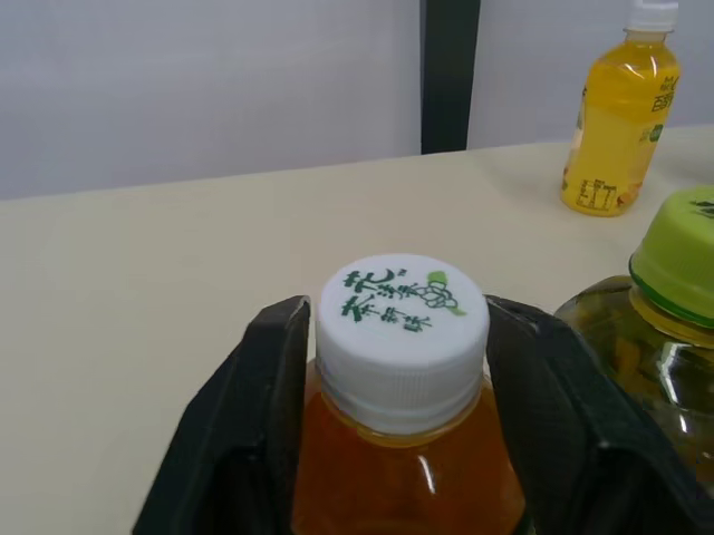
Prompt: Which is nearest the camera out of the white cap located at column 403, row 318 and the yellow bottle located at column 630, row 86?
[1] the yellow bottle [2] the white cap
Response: [2]

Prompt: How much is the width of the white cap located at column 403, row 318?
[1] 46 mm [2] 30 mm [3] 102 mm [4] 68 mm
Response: [2]

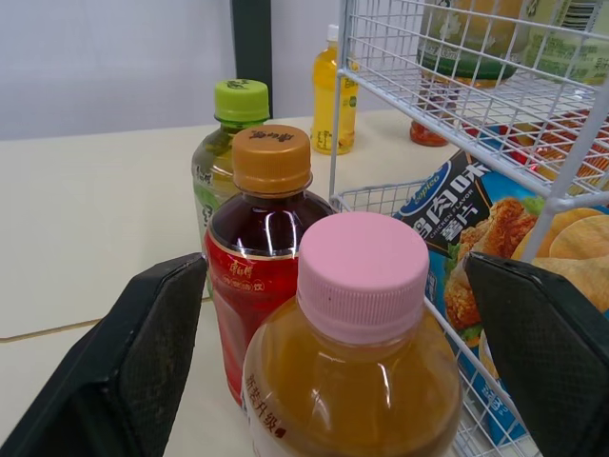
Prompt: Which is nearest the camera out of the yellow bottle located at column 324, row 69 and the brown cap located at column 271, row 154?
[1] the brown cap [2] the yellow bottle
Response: [1]

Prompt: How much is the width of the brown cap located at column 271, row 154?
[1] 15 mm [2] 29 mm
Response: [2]

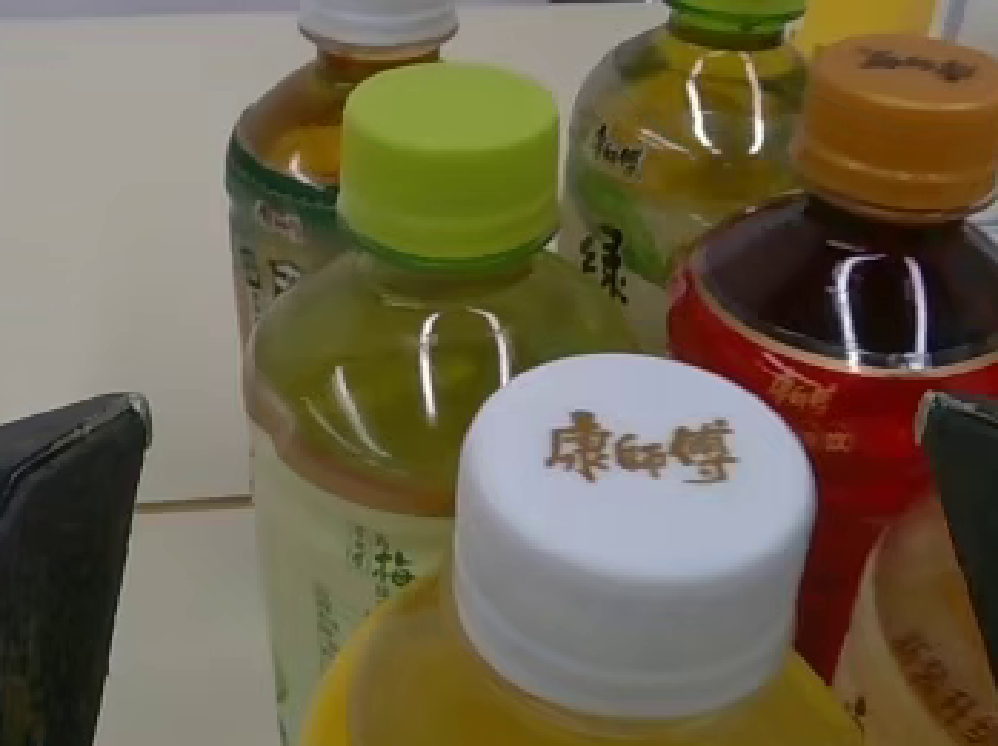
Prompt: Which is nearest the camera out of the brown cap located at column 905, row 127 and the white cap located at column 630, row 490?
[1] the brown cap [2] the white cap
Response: [2]

